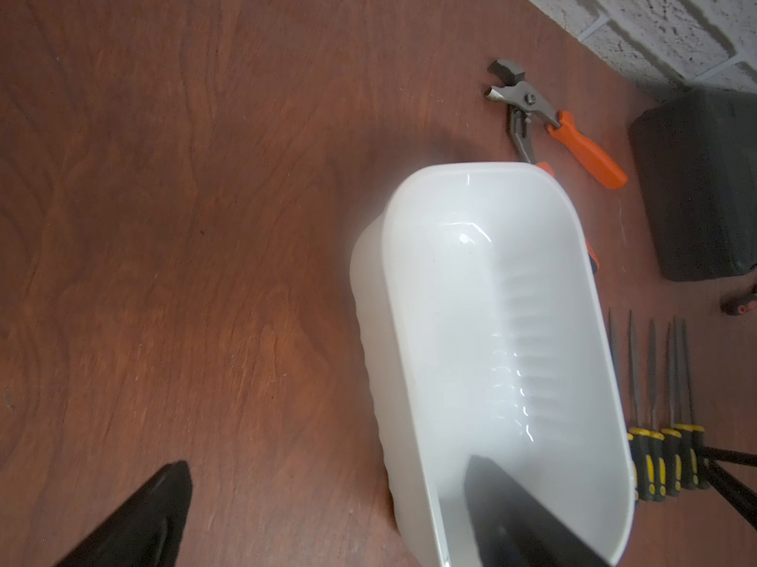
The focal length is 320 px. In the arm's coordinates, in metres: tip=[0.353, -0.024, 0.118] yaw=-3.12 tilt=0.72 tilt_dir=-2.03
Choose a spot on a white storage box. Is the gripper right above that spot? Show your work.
White storage box: pixel (491, 368)
Spot straight below the gripper: (265, 399)
Offset right in the picture: about 0.183 m
Offset up in the picture: about 0.011 m
Picture right, in the arm's axes = (cos(yaw), sin(yaw)) = (cos(-3.12), sin(-3.12)) = (-1.000, -0.022)
Picture up, in the arm's axes = (-sin(yaw), cos(yaw)) = (0.022, -1.000)
Move = offset right * picture right + offset up * picture up = 0.183 * (-1.000, -0.022) + 0.011 * (0.022, -1.000) = (-0.183, -0.015) m
New position = tip + move = (0.353, -0.024) + (-0.183, -0.015) = (0.170, -0.039) m
Distance to move = sqrt((-0.183)^2 + (-0.015)^2) = 0.184 m
Lined up (within 0.02 m)? 0.184 >= 0.02, so no
